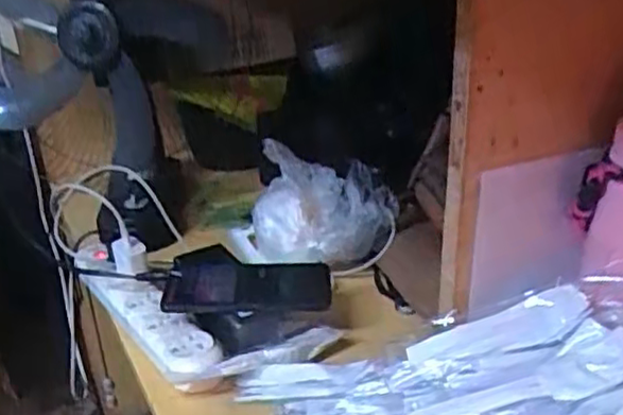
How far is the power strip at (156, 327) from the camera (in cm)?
74.1
